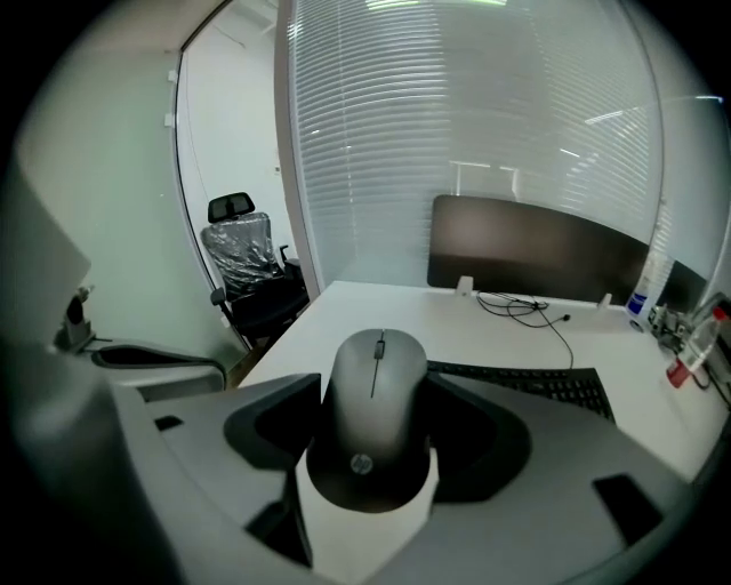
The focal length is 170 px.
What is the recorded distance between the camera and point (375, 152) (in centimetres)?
37.6

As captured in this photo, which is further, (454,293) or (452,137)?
(454,293)

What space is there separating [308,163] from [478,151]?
460 mm

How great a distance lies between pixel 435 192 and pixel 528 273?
32.3 cm

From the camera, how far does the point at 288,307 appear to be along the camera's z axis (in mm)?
1032

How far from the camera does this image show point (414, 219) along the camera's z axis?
1.416ft

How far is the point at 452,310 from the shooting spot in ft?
1.307

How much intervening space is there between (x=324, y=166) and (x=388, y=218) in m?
0.245

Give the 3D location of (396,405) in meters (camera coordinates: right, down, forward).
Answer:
(0.013, 0.058, 0.078)

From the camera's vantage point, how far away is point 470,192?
0.356 meters

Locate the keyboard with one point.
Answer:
(537,383)

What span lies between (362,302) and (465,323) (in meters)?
0.259

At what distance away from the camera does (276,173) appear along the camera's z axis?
1.622 m

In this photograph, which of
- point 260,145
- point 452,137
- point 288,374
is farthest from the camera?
point 260,145

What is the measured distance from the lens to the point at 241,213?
105.6 centimetres

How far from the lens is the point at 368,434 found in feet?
0.225

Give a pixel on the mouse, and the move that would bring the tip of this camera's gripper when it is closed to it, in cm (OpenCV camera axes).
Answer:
(376,413), offset (1.0, 0.7, -3.2)

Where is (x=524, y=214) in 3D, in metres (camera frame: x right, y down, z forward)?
(0.354, -0.176, 0.300)

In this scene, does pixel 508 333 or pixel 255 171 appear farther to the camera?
pixel 255 171
